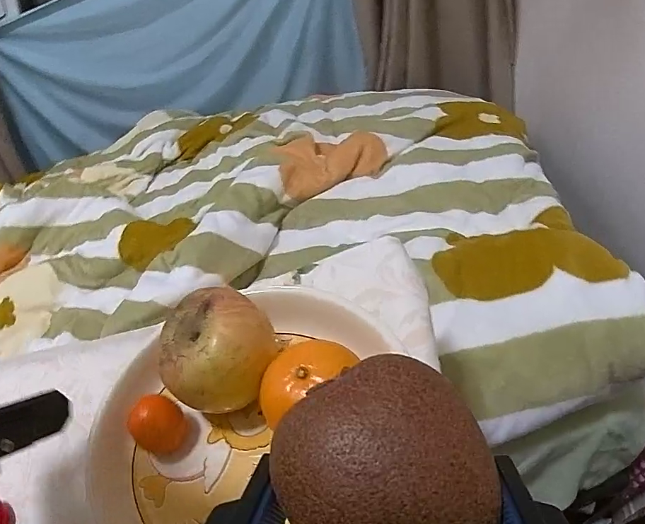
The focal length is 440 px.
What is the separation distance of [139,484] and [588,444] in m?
0.485

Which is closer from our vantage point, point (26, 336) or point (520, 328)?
point (520, 328)

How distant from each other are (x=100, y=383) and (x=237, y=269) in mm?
343

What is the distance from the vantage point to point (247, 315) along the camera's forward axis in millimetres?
231

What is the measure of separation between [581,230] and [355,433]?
975mm

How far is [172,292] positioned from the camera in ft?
1.860

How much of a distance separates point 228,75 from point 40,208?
0.773 metres

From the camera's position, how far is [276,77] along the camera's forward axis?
4.543 feet

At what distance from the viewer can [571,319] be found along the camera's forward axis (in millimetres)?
376

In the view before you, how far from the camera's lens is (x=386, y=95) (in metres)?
1.126

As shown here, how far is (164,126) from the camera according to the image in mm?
1157

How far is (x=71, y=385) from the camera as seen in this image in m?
0.306

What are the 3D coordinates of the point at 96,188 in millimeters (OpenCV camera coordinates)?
(-532, -197, 923)

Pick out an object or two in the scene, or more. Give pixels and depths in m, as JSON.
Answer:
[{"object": "green-striped flowered quilt", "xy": [353, 212], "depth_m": 0.736}, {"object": "brown fuzzy kiwi", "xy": [387, 481], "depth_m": 0.076}]

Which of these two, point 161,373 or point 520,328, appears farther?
point 520,328

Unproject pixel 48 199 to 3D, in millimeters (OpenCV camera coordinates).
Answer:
(-642, -182, 871)

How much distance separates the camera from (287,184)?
776 mm

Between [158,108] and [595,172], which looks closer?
[595,172]
